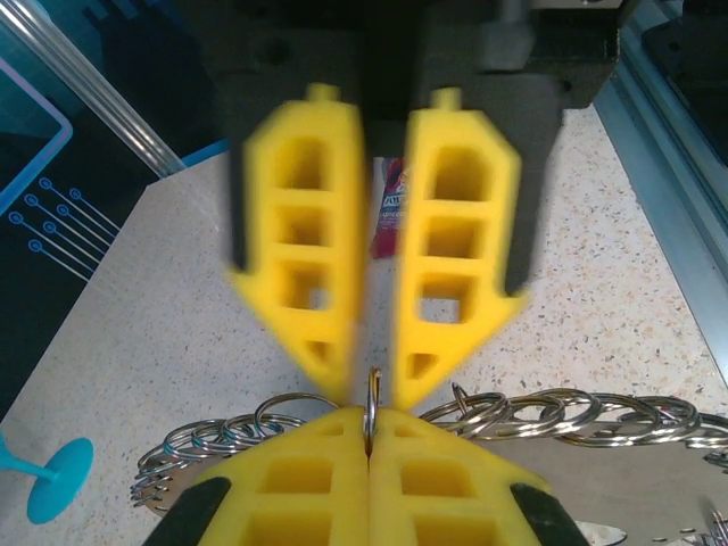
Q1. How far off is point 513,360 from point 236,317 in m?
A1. about 0.275 meters

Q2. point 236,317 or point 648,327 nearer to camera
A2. point 648,327

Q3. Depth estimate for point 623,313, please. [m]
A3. about 0.267 meters

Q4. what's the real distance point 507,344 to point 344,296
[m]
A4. about 0.227 meters

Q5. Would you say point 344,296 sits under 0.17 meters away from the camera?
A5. yep

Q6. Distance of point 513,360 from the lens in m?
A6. about 0.281 meters

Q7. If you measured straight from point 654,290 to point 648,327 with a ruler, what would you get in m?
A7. about 0.026 meters

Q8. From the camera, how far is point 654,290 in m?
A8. about 0.266 meters

